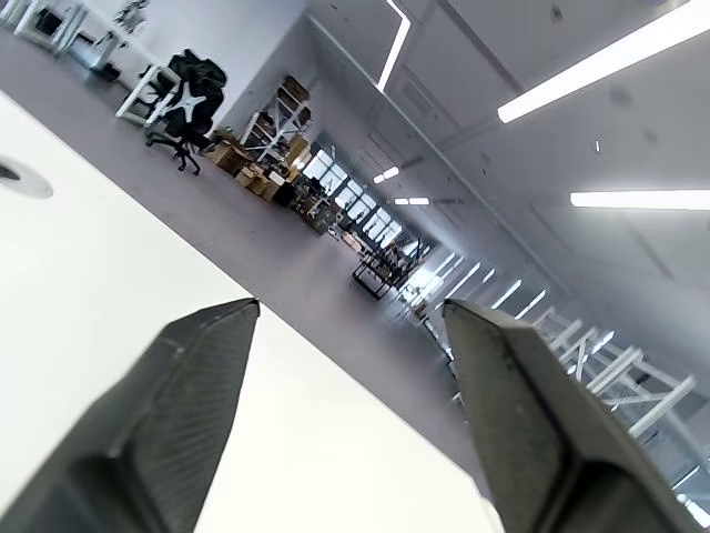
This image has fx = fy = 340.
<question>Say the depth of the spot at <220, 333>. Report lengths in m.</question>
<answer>Its depth is about 0.077 m.</answer>
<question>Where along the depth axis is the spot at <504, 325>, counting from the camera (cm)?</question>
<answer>About 7.2 cm from the camera.</answer>
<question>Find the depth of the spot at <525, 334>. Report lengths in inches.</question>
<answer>The spot at <525, 334> sits about 2.8 in away.</answer>
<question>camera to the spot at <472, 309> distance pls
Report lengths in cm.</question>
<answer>Approximately 8.4 cm.</answer>
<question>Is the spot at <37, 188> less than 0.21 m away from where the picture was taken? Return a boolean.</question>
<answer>false</answer>
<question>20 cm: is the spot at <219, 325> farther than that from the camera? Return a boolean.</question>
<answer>false</answer>
